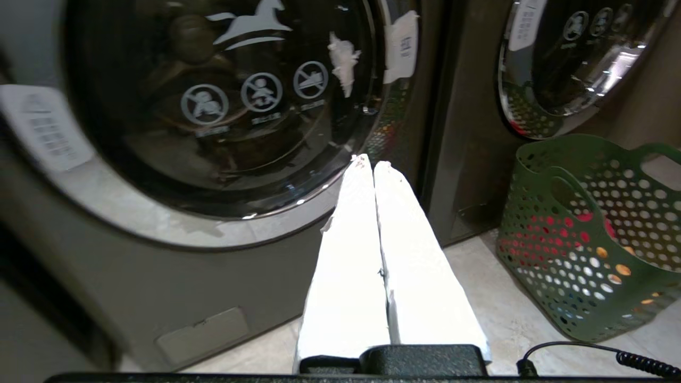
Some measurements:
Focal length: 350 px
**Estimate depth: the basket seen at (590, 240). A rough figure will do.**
Close to 64cm.

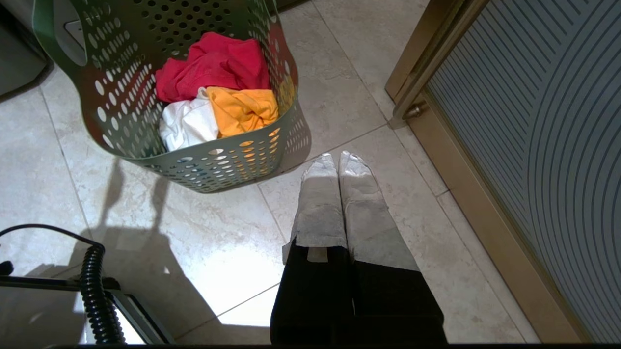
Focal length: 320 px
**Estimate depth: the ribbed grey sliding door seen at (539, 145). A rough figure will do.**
Close to 46cm.

